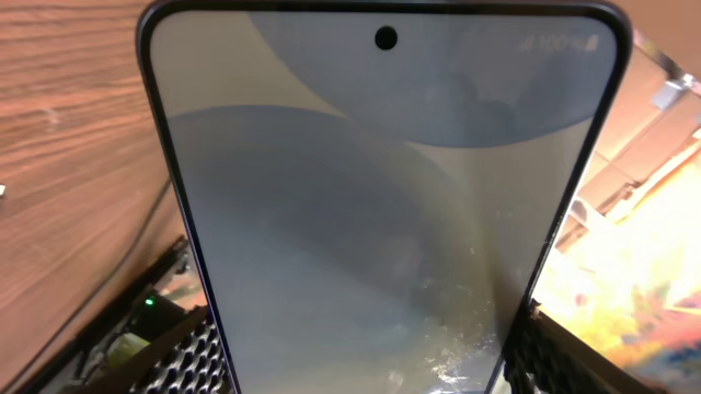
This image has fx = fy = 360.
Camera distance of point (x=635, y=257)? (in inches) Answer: 39.2 inches
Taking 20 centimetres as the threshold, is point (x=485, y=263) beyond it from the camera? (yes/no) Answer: No
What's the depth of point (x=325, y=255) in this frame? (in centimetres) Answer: 7.5 centimetres
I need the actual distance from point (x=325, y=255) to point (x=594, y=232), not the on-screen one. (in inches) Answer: 45.7 inches
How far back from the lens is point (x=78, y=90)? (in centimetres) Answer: 20.0 centimetres
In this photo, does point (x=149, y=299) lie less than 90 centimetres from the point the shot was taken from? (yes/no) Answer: Yes
